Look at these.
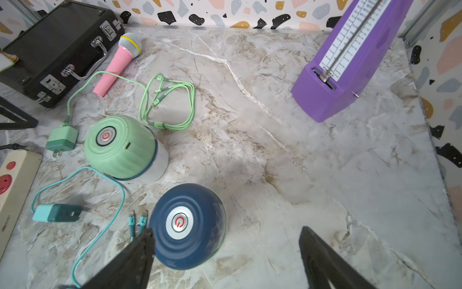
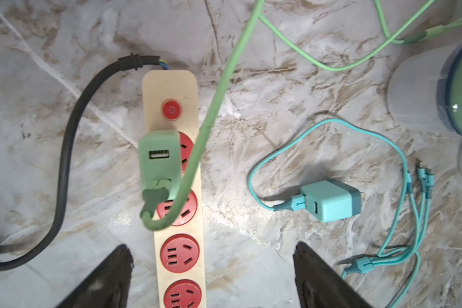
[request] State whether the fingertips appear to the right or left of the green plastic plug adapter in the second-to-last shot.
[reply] Right.
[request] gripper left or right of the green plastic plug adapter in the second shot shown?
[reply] Left.
